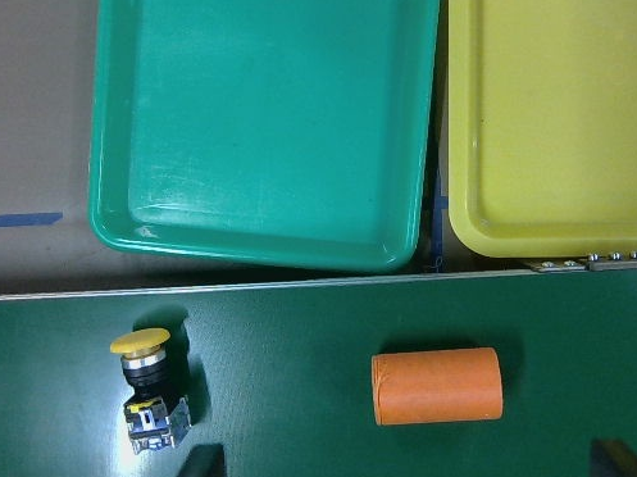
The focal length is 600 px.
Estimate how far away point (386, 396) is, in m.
0.380
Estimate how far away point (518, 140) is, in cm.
46.0
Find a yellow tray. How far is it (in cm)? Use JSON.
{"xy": [605, 57], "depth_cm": 45.3}
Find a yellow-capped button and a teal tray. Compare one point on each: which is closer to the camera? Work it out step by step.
Yellow-capped button: pixel (141, 341), depth ≈ 39.9 cm
Teal tray: pixel (267, 57), depth ≈ 46.3 cm
Comparison: 39.9 < 46.3
Answer: yellow-capped button
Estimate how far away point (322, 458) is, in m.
0.416
